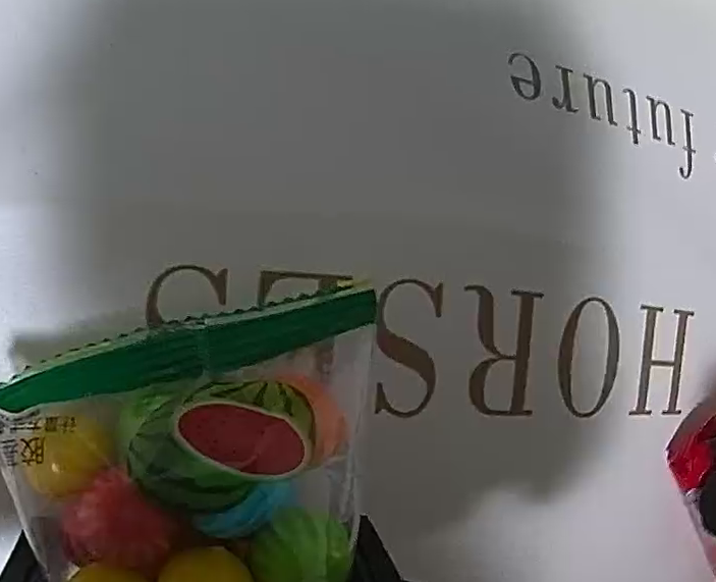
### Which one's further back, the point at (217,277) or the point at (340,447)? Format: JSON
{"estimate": "point at (217,277)"}

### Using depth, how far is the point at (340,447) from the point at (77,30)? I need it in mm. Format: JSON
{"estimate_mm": 93}

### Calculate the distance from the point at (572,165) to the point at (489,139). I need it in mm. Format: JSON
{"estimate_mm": 24}

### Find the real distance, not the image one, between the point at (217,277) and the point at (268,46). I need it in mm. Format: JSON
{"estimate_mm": 49}

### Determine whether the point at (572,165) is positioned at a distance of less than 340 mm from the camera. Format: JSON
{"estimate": true}

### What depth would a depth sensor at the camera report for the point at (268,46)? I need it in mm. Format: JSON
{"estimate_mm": 120}

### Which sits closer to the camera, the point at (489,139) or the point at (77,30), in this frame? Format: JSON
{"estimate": "point at (77,30)"}

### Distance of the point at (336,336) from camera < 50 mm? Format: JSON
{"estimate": false}

